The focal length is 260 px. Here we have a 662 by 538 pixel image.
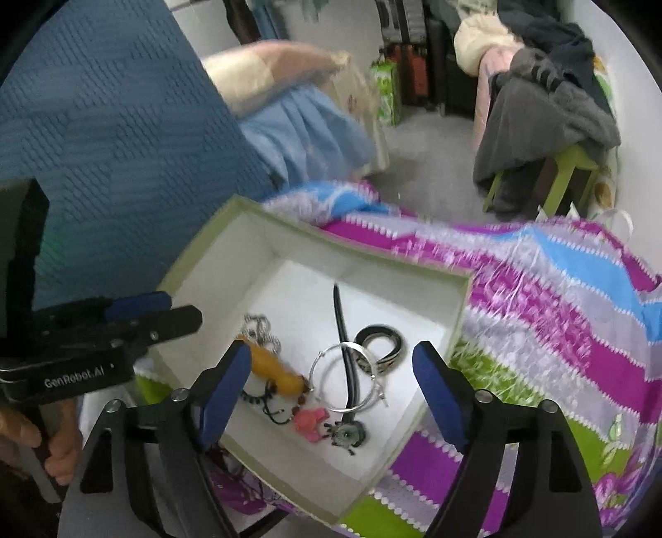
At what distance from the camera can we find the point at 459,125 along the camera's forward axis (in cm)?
110.2

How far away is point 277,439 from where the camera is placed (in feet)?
0.645

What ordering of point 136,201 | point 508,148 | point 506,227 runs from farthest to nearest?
point 508,148, point 506,227, point 136,201

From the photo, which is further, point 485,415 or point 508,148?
point 508,148

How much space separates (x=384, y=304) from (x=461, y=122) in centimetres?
142.4

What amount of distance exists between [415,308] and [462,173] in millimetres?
955

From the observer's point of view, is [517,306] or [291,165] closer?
[517,306]

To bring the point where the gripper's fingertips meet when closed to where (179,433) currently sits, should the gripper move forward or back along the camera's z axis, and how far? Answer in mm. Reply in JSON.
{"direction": "back", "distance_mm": 75}

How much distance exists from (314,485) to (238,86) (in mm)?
476

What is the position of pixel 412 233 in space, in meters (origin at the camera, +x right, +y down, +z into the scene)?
(0.098, -0.050, 0.286)

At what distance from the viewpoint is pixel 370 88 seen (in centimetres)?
59.3

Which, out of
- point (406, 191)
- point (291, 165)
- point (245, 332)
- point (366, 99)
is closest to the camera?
point (245, 332)

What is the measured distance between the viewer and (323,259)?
0.828 feet

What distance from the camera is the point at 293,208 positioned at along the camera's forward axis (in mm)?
308

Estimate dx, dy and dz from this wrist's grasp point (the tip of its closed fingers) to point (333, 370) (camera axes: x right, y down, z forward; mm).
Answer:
(3, 59, 116)

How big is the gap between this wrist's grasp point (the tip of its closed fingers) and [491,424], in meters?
0.088

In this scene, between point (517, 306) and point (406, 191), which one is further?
point (406, 191)

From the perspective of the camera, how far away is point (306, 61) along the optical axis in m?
0.343

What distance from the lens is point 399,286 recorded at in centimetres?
20.4

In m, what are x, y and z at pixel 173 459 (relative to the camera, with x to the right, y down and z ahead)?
(-0.041, 0.049, 0.044)

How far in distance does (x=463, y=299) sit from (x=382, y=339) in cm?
11.8

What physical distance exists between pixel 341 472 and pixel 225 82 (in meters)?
0.508

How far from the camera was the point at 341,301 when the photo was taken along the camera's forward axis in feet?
0.920

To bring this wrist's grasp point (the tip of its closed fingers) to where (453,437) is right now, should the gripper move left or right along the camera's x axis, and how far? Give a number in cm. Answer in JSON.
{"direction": "right", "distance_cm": 4.1}

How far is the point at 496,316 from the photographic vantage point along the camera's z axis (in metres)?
0.219

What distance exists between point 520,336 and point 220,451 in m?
0.329

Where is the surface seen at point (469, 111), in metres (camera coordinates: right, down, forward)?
(0.822, -0.961, 1.088)
